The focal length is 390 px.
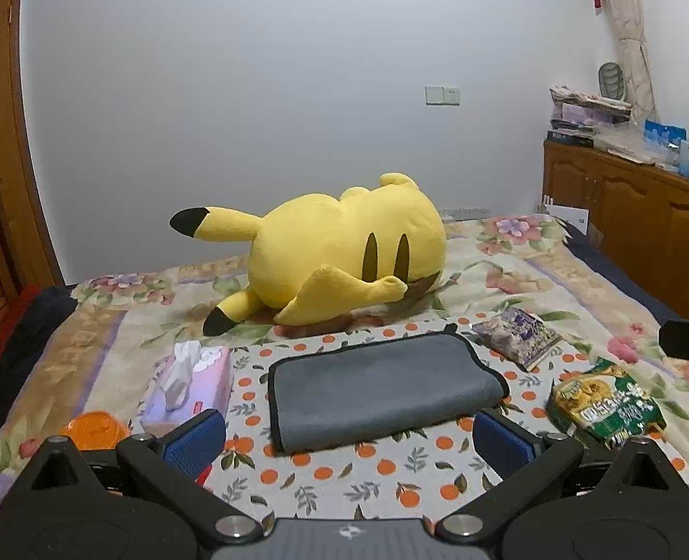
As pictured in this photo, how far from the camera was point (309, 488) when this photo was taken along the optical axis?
14.18 inches

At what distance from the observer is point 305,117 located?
157.6cm

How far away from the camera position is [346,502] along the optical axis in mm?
343

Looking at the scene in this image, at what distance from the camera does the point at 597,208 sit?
1460 mm

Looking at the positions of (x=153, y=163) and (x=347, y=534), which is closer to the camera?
(x=347, y=534)

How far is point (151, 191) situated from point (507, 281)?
4.959 feet

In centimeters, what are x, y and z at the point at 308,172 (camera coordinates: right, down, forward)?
(-16.1, -48.4, 167.8)

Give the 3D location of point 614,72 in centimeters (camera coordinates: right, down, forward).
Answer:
(143.1, -118.4, 146.8)

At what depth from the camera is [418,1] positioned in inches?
55.85

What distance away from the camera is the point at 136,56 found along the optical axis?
1304mm

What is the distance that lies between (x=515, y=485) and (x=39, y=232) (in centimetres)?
202.5

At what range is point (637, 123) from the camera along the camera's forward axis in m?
1.320

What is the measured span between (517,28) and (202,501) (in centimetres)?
216.3

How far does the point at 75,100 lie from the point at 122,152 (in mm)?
387

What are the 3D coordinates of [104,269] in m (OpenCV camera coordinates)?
(-1.199, -0.083, 1.657)

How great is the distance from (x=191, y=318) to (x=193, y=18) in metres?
1.377

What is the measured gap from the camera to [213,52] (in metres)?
1.382

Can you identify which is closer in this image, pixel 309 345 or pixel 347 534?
pixel 347 534

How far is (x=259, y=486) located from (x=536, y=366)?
0.422 m

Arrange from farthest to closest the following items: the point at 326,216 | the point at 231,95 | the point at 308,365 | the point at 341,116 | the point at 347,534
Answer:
1. the point at 341,116
2. the point at 231,95
3. the point at 326,216
4. the point at 308,365
5. the point at 347,534

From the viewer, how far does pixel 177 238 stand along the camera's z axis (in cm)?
167.7

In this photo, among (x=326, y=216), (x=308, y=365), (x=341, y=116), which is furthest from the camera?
(x=341, y=116)

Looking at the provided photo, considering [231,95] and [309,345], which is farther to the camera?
[231,95]
